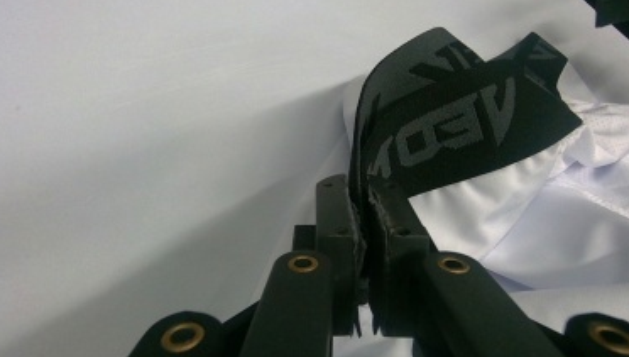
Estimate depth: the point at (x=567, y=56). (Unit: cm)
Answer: Estimated at 31.9 centimeters.
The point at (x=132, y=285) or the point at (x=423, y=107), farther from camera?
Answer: I'd go with the point at (x=423, y=107).
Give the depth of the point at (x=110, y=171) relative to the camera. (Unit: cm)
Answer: Depth: 12.5 centimeters.
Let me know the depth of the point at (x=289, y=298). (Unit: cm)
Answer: It's about 6.3 centimeters away.
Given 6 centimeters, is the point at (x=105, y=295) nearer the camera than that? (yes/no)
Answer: No.
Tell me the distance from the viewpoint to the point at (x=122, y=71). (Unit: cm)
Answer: Close to 14.6 centimeters.
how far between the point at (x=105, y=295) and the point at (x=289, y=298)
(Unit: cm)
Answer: My estimate is 7.2 centimeters.
